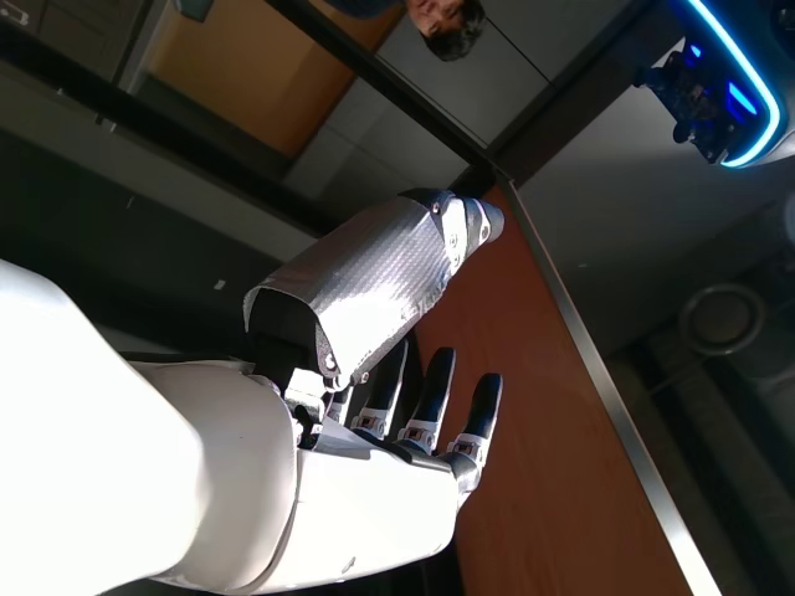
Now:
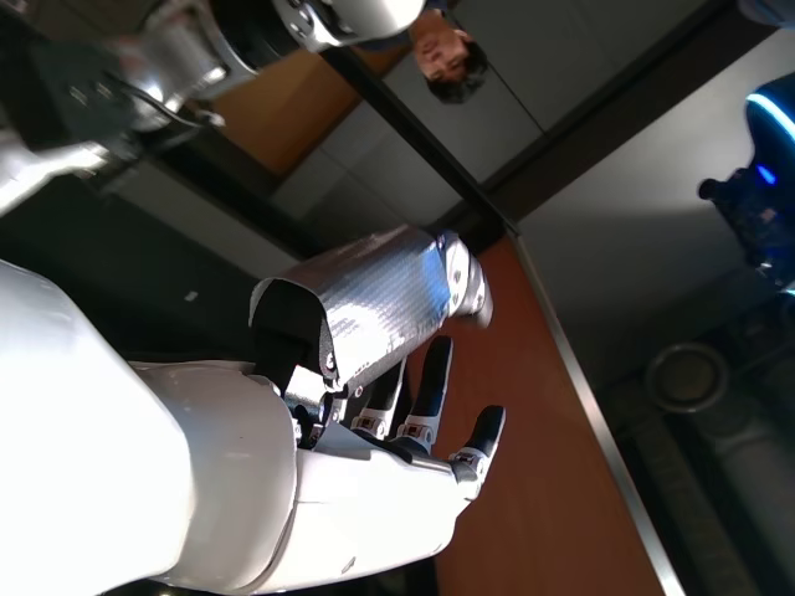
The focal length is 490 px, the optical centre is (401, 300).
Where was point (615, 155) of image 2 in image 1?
[625, 96]
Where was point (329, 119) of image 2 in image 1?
[333, 96]
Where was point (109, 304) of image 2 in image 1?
[144, 301]
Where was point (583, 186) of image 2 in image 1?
[594, 132]
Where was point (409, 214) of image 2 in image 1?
[421, 182]
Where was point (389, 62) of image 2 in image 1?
[384, 29]
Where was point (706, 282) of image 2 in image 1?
[735, 219]
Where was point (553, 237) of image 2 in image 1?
[568, 189]
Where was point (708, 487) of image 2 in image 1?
[752, 428]
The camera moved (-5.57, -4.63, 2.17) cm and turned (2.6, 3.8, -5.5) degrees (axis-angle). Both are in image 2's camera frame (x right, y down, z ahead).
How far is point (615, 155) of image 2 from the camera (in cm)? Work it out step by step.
Same point in image 1: (625, 96)
Lens distortion: small
With the camera's turn undone = (625, 96) rotated by (-2.6, -3.8, 5.5) degrees = (600, 147)
Disparity in x = 600 - 615 = -15 px
Pixels from centre = 600 - 401 = 199 px
Depth = (focal length * move right - pixels from centre * move ahead) / disparity = (490 * (-5.57) - 199 * 2.17) / (-15) = (-2729.3 - 431.83) / (-15) = -3161.13 / (-15) = 210.7 cm
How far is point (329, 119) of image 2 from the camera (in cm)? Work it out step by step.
Same point in image 1: (333, 96)
Lens distortion: small
With the camera's turn undone = (333, 96) rotated by (-2.6, -3.8, 5.5) degrees = (320, 113)
Disparity in x = 320 - 329 = -9 px, too small to triangulate
Depth by eye ≈ 257.5 cm
